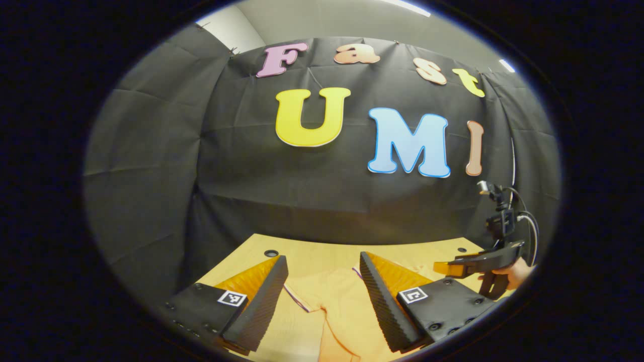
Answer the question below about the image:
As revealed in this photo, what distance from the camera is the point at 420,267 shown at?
458 mm

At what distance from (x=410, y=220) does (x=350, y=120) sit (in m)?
0.590

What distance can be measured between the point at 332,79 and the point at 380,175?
616 mm

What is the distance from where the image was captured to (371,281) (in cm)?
10.0

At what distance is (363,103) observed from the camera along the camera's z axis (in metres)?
0.652

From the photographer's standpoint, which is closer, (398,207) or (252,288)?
(252,288)

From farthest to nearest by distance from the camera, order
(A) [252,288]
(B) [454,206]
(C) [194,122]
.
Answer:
(C) [194,122] → (B) [454,206] → (A) [252,288]

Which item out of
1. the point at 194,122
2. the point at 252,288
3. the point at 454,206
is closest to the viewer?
the point at 252,288

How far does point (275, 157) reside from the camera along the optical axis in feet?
2.315

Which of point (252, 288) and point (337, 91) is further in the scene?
point (337, 91)

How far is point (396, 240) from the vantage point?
0.666 m

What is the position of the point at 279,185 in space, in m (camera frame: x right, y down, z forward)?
(-0.189, 0.004, 0.704)

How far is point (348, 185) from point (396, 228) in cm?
31.9

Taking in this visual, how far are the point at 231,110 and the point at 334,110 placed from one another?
60.1 centimetres

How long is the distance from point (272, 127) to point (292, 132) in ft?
0.363

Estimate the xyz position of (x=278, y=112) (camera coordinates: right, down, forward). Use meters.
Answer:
(-0.216, -0.409, 0.704)

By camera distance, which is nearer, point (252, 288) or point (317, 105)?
point (252, 288)

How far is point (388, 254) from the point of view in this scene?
0.584 metres

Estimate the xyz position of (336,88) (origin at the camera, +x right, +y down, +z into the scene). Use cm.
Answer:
(7.4, -55.0, 66.8)

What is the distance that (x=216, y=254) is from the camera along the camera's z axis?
30.04 inches

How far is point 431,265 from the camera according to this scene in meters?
0.452

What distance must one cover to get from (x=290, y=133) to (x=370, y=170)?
406 mm

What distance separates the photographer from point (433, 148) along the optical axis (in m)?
0.604
